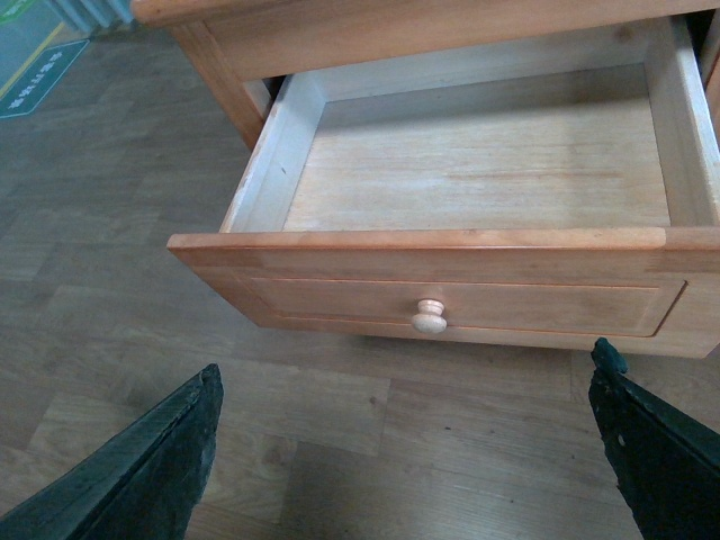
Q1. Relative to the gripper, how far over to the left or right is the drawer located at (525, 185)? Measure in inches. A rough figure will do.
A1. right: 5 inches

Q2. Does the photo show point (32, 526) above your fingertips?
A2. no

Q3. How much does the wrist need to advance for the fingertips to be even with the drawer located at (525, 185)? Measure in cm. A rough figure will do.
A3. 31 centimeters

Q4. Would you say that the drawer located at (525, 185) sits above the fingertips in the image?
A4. yes

